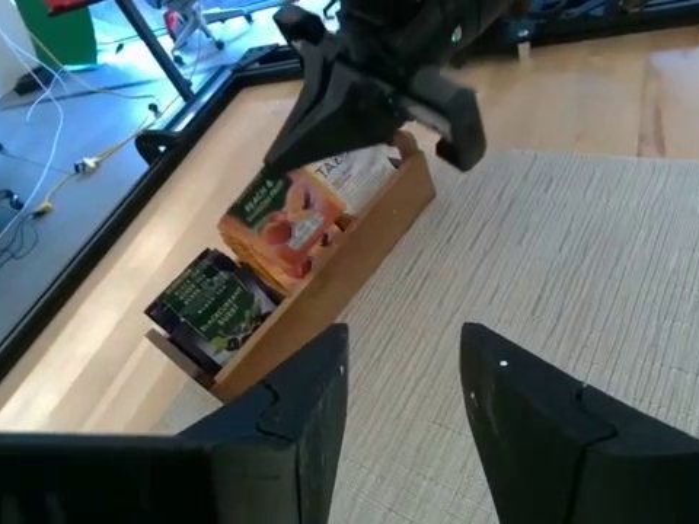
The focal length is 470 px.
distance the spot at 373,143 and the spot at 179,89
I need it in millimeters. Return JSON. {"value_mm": 2747}
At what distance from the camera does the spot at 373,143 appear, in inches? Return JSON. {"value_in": 11.9}
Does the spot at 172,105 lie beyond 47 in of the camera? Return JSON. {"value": true}
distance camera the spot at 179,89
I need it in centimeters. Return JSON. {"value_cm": 270.0}
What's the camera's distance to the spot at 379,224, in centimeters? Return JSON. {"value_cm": 36.4}
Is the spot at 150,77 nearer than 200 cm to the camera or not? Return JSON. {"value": false}
